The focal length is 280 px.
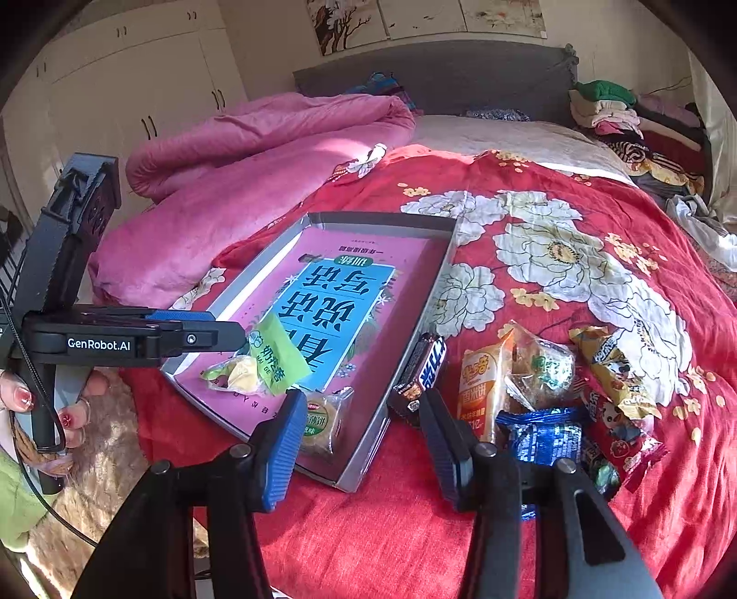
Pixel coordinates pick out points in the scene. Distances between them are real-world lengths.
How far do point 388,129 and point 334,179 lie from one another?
1.320ft

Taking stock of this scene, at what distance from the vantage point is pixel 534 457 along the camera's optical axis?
121 millimetres

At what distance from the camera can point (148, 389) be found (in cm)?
25.8

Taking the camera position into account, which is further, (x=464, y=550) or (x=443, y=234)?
(x=443, y=234)

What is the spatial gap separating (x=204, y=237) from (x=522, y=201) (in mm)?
519

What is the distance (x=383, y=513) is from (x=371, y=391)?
9.3 centimetres

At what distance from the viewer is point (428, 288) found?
0.276 m

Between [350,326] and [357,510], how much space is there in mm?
161

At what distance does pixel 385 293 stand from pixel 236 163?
60.5cm

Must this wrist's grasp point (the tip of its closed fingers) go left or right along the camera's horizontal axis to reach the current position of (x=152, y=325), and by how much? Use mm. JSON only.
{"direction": "left", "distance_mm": 101}

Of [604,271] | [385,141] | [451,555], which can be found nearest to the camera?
[451,555]

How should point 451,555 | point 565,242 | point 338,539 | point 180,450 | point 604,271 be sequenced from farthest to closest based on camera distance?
point 565,242 > point 604,271 > point 180,450 > point 338,539 > point 451,555

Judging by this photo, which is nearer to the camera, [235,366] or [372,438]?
[372,438]

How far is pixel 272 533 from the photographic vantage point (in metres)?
0.149

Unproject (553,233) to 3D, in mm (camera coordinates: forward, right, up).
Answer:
(293, 244, 115)

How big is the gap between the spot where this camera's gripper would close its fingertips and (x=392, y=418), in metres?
0.079

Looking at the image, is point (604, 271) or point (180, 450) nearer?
point (180, 450)

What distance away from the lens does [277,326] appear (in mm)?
252

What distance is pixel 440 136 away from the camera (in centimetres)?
88.0

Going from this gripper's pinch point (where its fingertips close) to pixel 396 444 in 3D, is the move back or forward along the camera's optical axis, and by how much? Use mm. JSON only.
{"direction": "forward", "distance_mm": 54}

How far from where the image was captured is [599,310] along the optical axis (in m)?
0.192

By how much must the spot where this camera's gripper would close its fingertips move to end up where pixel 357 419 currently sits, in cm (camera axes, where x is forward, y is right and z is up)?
(7.0, -0.7, -3.4)

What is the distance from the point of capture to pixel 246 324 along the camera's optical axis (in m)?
0.298

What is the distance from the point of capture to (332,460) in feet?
0.587

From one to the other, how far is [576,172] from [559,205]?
0.331m

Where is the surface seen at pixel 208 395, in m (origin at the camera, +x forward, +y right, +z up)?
(0.236, -0.150, -0.069)

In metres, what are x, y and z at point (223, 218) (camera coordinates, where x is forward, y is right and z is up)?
(0.411, -0.239, 0.175)
